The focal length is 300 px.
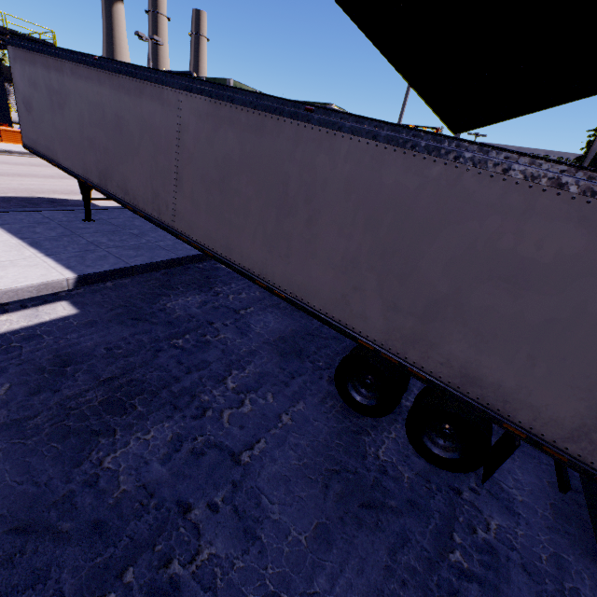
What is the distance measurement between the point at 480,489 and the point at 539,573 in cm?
93

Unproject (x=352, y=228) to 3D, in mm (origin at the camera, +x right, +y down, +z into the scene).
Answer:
(735, -965, 4090)

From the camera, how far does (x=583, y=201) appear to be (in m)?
2.77

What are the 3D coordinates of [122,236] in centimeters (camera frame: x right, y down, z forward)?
(-479, -169, 812)

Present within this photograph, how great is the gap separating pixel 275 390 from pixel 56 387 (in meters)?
3.08

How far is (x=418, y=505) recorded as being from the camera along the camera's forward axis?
3.81 metres

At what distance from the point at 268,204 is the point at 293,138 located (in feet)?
3.37

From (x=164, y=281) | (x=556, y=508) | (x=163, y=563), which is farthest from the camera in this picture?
(x=164, y=281)

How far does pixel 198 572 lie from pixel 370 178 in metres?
4.57

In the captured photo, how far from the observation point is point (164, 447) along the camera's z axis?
372cm

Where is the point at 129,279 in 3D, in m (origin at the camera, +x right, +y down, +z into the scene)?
(-3.96, -0.45, 6.98)

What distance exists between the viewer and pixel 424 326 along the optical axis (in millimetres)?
3896

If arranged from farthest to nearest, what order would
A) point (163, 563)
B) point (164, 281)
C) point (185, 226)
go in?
1. point (164, 281)
2. point (185, 226)
3. point (163, 563)

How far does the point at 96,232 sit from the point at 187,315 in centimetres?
417

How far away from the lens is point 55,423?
144 inches

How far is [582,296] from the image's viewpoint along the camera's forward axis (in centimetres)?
295

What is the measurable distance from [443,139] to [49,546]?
556 centimetres

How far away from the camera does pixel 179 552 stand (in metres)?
2.86

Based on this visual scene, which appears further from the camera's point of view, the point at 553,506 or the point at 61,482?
the point at 553,506

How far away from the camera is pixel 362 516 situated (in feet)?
11.6

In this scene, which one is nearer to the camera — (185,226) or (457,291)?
(457,291)

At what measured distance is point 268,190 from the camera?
15.4ft

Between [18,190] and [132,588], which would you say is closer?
[132,588]
